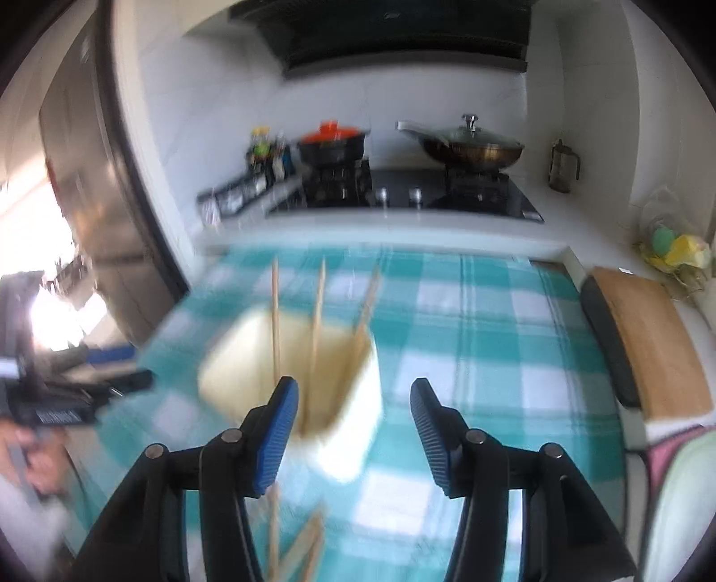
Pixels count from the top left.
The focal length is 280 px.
Camera-to-surface at (502, 221) range in m? -> About 0.546m.
how far between the surface at (385, 518) and the surface at (465, 357)
(in m) -> I'd say 0.244m.
Give me the depth of the surface at (484, 331). (in m) -> Maybe 0.399m.
Is it the surface at (137, 202) or the surface at (385, 518) that's farther from the camera? -> Probably the surface at (137, 202).
Camera-wise, the surface at (273, 147) or the surface at (480, 339), which is closer? -> Going with the surface at (480, 339).
How far is the surface at (465, 357) from where the picture was taken in m? -> Its depth is about 0.372m.
